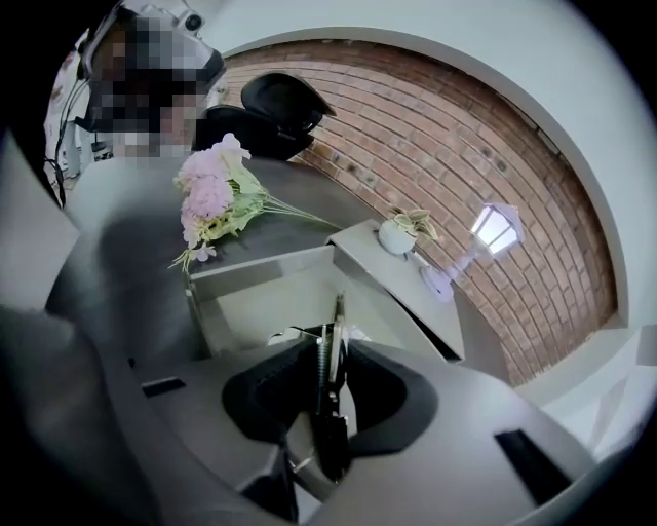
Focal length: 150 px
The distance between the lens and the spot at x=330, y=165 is 65 cm.
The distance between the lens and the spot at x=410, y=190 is 52 cm.
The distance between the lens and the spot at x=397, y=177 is 53 cm.
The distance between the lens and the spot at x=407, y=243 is 23 cm.
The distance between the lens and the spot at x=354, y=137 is 55 cm.
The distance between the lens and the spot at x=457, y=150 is 38 cm.
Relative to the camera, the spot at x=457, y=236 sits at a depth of 48 cm.
